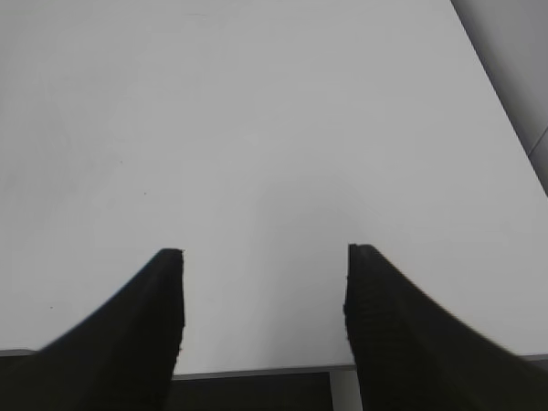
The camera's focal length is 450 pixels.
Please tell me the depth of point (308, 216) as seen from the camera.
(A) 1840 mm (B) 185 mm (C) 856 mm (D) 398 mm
D

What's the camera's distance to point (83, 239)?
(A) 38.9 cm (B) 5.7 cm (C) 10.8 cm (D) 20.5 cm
A

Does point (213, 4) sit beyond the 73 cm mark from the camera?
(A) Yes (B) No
B

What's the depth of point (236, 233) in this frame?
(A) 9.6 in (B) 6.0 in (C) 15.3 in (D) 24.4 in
C

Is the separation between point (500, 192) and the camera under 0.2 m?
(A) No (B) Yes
A

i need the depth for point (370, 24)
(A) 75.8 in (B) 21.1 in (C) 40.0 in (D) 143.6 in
B

